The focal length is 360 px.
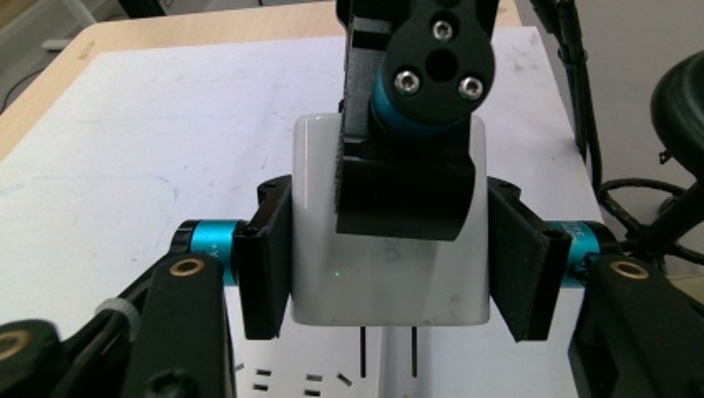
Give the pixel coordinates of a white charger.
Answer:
[386,274]

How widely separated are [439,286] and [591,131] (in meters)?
0.235

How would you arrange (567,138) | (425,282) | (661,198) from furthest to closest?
(661,198) → (567,138) → (425,282)

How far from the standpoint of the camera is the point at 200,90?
36.2 centimetres

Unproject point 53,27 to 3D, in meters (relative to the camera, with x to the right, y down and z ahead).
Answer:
(-1.291, -0.745, 1.550)

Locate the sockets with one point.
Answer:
[317,382]

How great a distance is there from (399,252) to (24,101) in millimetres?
504

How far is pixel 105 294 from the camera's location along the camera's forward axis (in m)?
0.241

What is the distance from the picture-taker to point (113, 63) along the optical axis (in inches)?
16.38

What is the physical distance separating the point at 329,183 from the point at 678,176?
126.8 cm

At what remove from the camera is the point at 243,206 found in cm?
26.9

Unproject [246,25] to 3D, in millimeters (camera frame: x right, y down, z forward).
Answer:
(-129, -211, 436)

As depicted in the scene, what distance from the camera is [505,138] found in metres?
0.274

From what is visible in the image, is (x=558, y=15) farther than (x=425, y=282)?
Yes

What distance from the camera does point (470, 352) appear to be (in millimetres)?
192

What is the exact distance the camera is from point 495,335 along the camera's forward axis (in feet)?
0.640

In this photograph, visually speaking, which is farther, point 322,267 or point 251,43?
point 251,43

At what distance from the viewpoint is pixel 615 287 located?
6.1 cm

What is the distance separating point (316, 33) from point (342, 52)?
60mm
